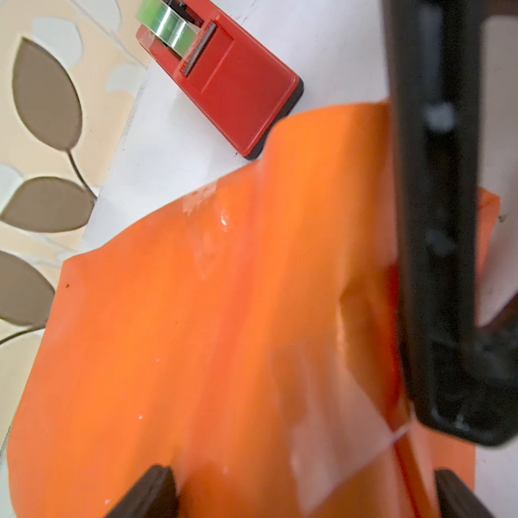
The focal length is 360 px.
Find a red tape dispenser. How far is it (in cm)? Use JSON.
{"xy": [242, 87], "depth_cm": 22.6}
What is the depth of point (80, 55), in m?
0.467
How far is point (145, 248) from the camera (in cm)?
14.4
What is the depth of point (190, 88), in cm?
21.8
